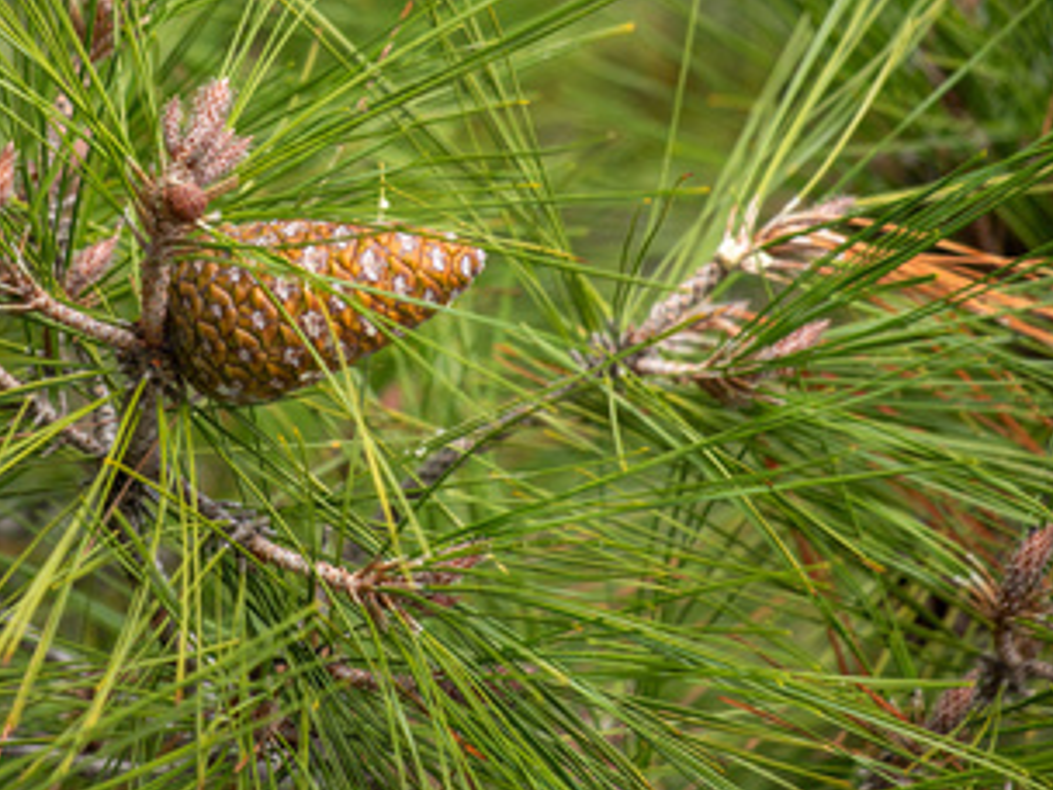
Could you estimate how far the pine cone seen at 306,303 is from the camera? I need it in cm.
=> Its depth is about 49.6 cm.
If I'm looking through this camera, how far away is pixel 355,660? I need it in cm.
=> The depth is 51.0 cm.
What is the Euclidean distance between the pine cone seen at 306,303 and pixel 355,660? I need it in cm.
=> The distance is about 9.9 cm.
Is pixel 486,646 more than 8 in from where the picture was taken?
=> Yes
